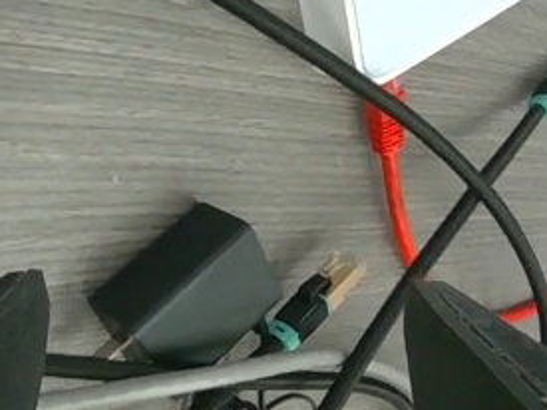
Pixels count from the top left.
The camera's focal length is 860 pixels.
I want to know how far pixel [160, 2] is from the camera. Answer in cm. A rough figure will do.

25

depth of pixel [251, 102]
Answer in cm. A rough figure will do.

28

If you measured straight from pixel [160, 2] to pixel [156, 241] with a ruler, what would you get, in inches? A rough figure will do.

3

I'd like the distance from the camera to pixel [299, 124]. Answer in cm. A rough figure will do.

30

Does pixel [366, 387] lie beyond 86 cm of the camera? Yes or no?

no

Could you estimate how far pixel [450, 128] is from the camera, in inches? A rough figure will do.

14

